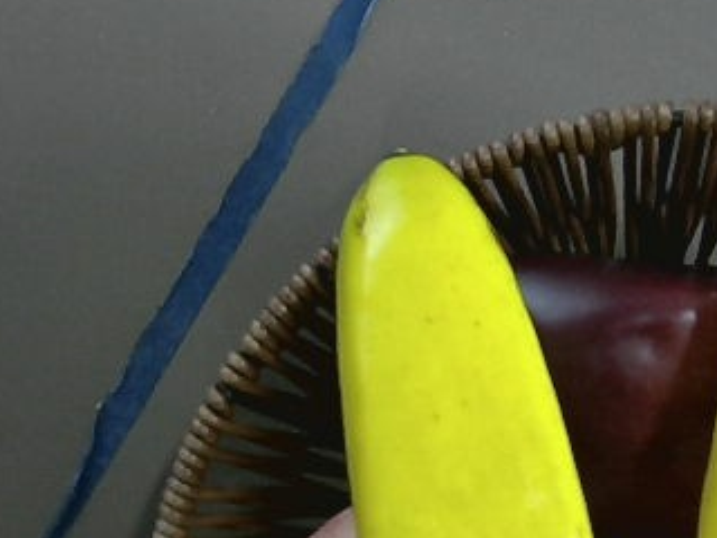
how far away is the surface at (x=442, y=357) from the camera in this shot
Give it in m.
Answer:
0.167 metres
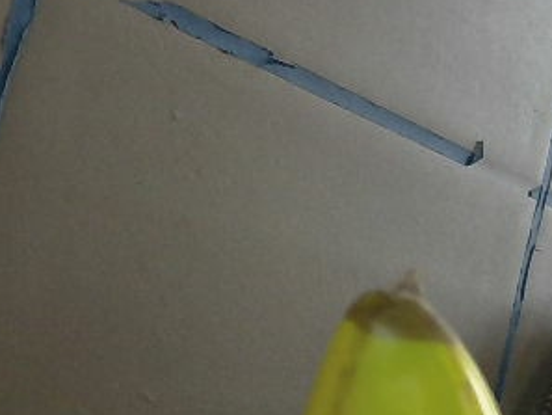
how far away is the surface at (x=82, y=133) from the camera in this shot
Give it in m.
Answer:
0.355 metres
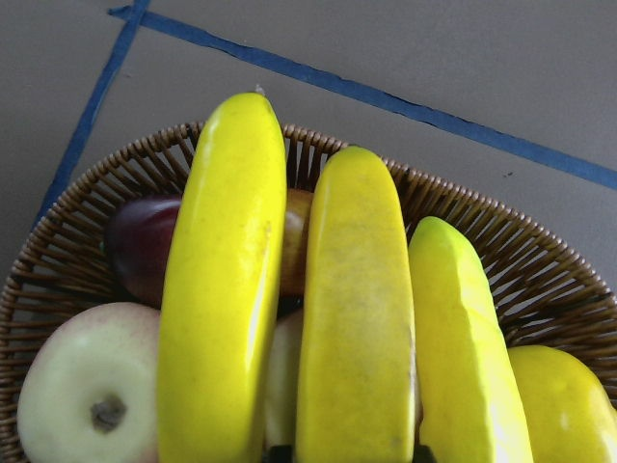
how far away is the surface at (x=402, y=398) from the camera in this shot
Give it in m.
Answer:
0.119 metres
